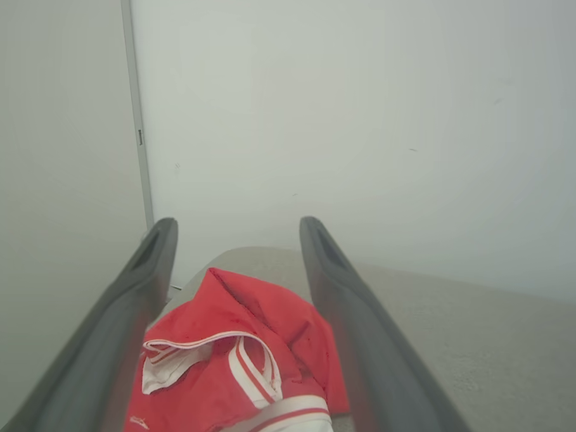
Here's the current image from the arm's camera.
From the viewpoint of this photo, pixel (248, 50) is 23.8 inches away.
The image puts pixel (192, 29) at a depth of 24.4 inches.
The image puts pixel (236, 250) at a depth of 22.2 inches.
